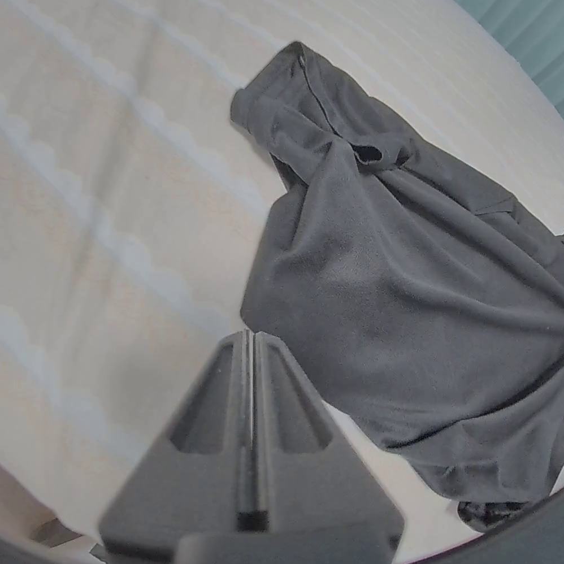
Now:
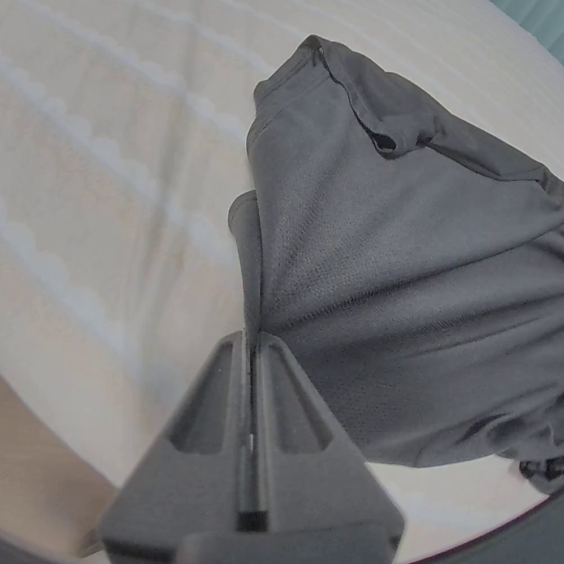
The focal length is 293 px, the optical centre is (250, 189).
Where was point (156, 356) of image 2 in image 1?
[76, 385]
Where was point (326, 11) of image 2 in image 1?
[306, 17]
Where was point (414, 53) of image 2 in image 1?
[392, 70]
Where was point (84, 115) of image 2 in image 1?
[24, 115]
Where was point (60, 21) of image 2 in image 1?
[19, 5]
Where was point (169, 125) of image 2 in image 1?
[112, 133]
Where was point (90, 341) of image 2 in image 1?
[11, 363]
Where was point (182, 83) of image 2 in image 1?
[134, 85]
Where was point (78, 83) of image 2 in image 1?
[24, 77]
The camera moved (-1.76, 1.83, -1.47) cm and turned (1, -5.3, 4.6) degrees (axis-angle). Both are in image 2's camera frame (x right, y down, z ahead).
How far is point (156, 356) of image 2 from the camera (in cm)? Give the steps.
In image 1: (76, 385)
Lens distortion: too large to triangulate
Depth ~ 13.2 cm
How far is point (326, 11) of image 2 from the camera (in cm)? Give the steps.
In image 1: (306, 17)
Lens distortion: too large to triangulate
Depth ~ 33.3 cm
